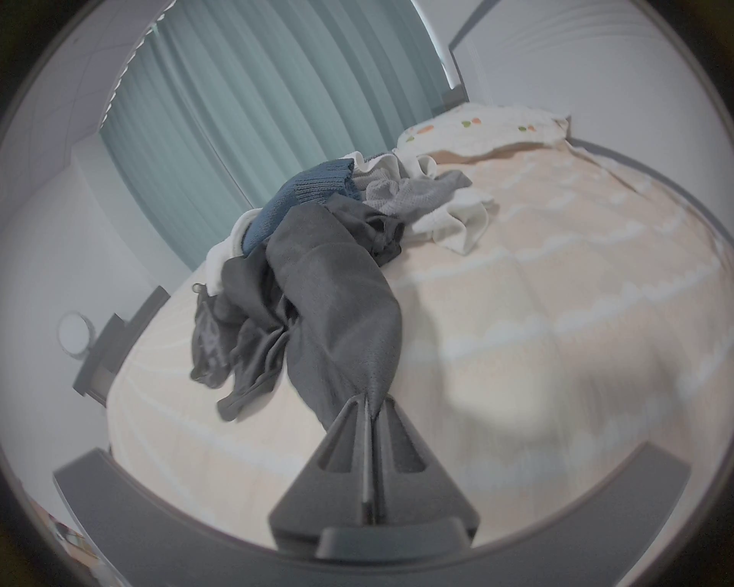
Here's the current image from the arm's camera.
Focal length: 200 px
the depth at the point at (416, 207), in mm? 194mm
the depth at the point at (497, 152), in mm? 317mm
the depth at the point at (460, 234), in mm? 167mm
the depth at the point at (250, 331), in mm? 210mm
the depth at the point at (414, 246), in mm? 214mm
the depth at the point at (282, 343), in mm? 181mm
